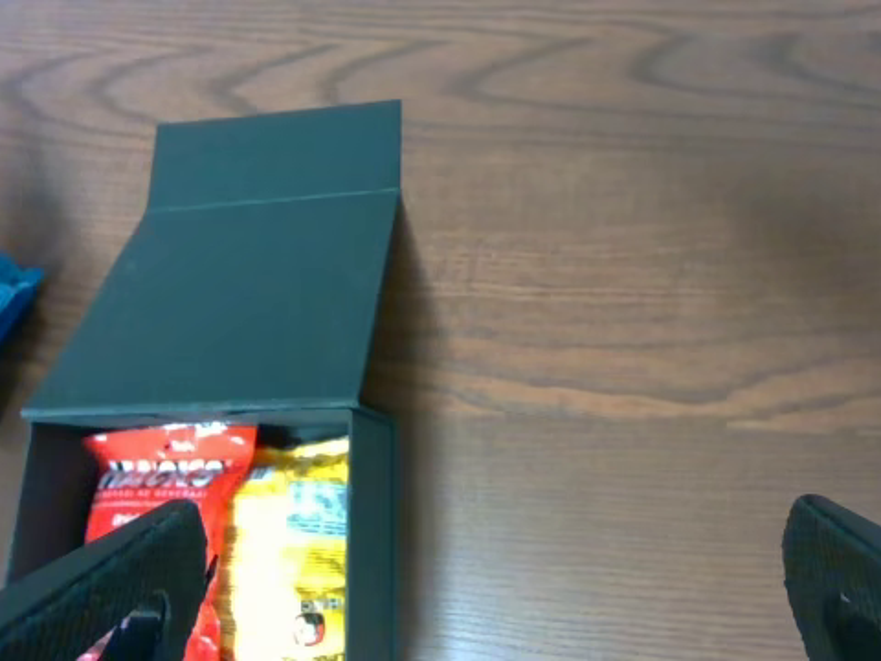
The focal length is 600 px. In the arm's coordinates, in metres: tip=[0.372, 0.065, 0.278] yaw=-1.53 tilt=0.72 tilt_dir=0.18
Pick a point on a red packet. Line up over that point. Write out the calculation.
Red packet: pixel (171, 461)
Where the gripper would land: (545, 513)
Gap right in the image ≈ -0.229 m
Gap up in the image ≈ 0.029 m
Image right, in the arm's axes = (cos(yaw), sin(yaw)) = (cos(-1.53), sin(-1.53)) = (0.041, -0.999)
Image up, in the arm's axes = (-sin(yaw), cos(yaw)) = (0.999, 0.041)
Move = gap right × image right + gap up × image up = -0.229 × (0.041, -0.999) + 0.029 × (0.999, 0.041) = (0.020, 0.230) m
New position = tip + move = (0.372, 0.065) + (0.020, 0.230) = (0.392, 0.295) m
Distance to move = √(0.020² + 0.230²) = 0.231 m
Already lined up (within 0.02 m)? 0.231 ≥ 0.02, so no
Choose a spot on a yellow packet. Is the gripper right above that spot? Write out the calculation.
Yellow packet: pixel (281, 599)
Where the gripper would land: (545, 513)
Gap right in the image ≈ -0.145 m
Gap up in the image ≈ -0.046 m
Image right, in the arm's axes = (cos(yaw), sin(yaw)) = (cos(-1.53), sin(-1.53)) = (0.041, -0.999)
Image up, in the arm's axes = (-sin(yaw), cos(yaw)) = (0.999, 0.041)
Move = gap right × image right + gap up × image up = -0.145 × (0.041, -0.999) + (-0.046) × (0.999, 0.041) = (-0.052, 0.143) m
New position = tip + move = (0.372, 0.065) + (-0.052, 0.143) = (0.320, 0.208) m
Distance to move = √((-0.052)² + 0.143²) = 0.152 m
Lined up (within 0.02 m)? 0.152 ≥ 0.02, so no
